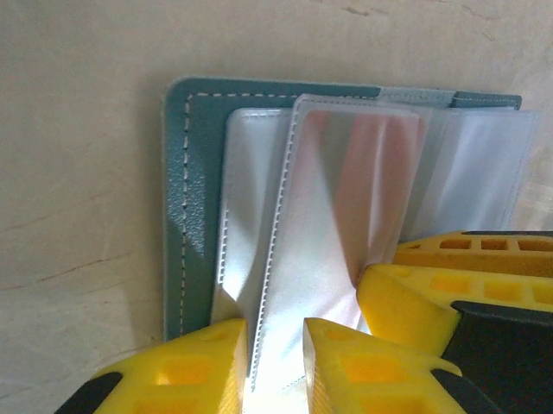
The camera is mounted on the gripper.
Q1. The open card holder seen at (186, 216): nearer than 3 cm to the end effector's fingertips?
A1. No

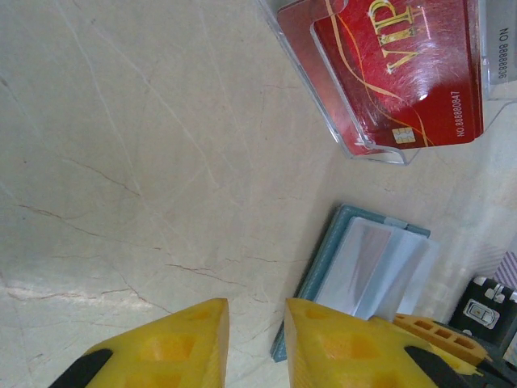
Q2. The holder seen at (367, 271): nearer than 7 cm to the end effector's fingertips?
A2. No

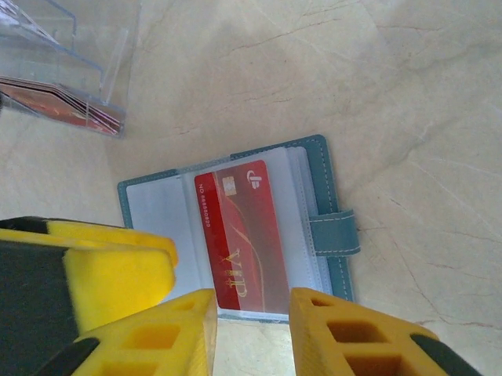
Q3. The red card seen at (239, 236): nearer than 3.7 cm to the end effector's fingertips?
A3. No

